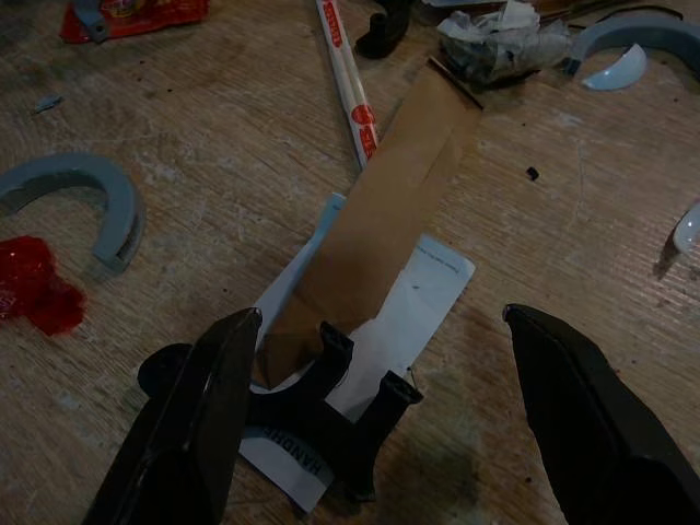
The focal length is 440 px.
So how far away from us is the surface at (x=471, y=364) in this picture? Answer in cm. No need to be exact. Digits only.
12
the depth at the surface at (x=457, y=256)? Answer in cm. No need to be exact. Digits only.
14
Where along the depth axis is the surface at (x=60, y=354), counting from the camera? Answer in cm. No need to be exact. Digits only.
13
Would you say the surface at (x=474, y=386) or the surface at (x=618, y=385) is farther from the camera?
surface at (x=474, y=386)
